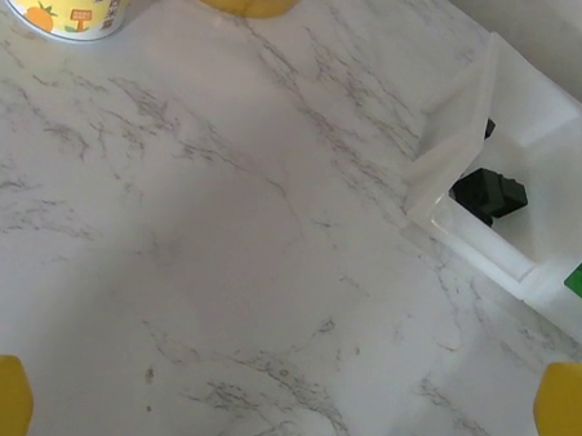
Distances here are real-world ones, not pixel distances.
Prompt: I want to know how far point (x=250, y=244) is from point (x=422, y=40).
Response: 13 inches

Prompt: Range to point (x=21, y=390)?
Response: 4 inches

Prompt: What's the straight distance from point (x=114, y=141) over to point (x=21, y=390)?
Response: 9 inches

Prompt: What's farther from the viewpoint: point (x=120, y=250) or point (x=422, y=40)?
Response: point (x=422, y=40)

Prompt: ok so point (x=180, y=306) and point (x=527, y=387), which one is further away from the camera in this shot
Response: point (x=527, y=387)

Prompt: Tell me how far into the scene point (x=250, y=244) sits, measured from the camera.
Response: 12 inches

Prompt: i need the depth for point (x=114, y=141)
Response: 12 inches

